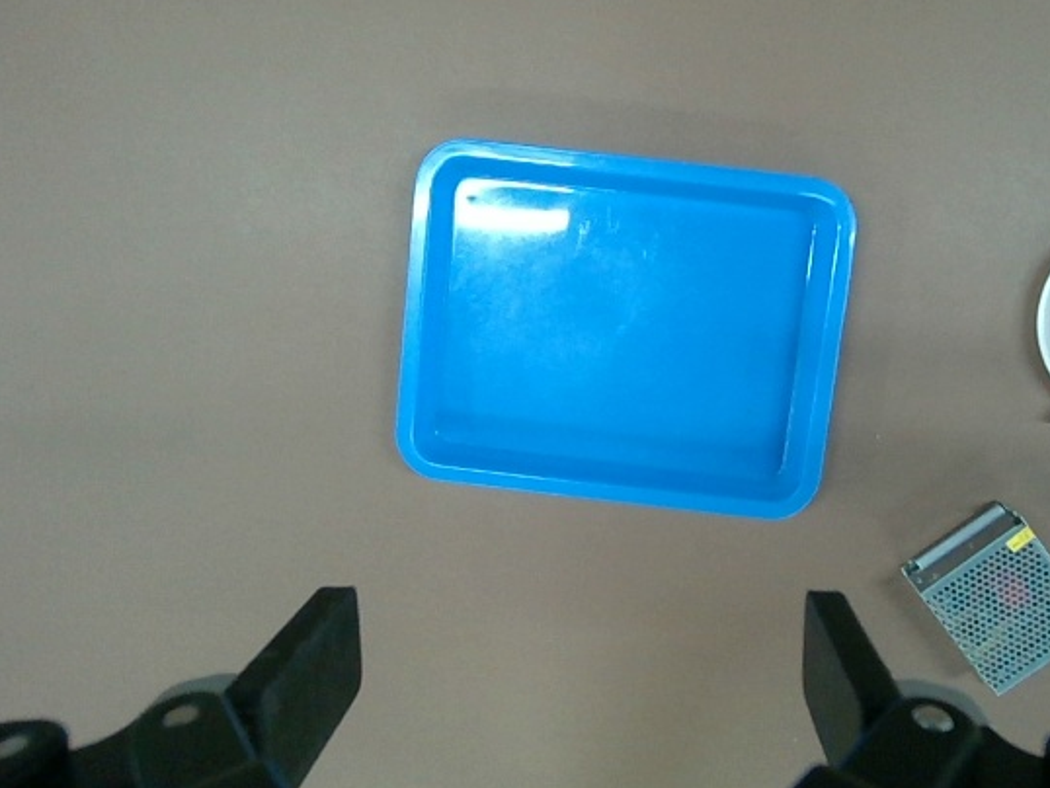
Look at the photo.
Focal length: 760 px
(1) Can I get the width of the blue tray? Report lengths in centimetres. Leave out the unit.
Solution: 33
(2) please estimate depth for the blue tray
Report lengths in centimetres. Leave out the unit.
Solution: 61
